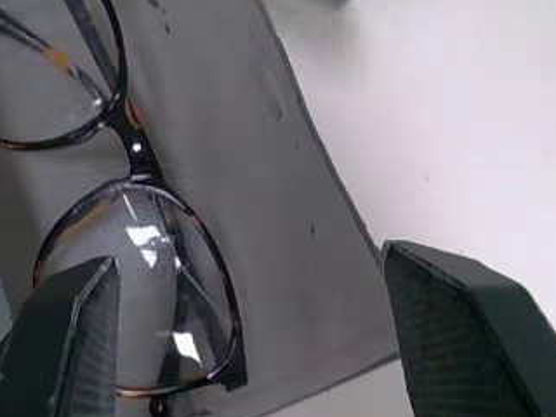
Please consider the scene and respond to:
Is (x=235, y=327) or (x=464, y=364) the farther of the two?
(x=235, y=327)

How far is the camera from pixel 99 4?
21.7 cm

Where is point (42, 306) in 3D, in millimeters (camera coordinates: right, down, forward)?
(-27, 11, 76)

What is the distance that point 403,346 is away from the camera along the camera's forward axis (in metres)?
0.100

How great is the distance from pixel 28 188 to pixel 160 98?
5.4 cm

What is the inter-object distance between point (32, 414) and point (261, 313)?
5.50 inches

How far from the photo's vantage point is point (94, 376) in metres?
0.077

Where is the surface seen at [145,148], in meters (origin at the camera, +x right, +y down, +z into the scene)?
(-0.041, -0.018, 0.207)

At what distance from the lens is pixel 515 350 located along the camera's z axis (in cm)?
7.1

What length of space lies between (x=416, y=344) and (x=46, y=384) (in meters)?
0.050

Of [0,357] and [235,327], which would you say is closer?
[0,357]

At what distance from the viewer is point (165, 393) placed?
0.574ft

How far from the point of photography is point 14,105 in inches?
7.50

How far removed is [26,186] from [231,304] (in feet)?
0.220

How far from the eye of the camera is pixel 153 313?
0.184 metres

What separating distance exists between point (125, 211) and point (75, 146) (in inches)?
0.95

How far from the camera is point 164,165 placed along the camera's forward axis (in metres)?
0.209

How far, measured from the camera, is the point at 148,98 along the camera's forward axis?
21.4 cm

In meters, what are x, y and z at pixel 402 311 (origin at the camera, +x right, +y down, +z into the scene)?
(0.017, 0.015, 0.100)

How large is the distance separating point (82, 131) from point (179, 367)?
7.5 cm
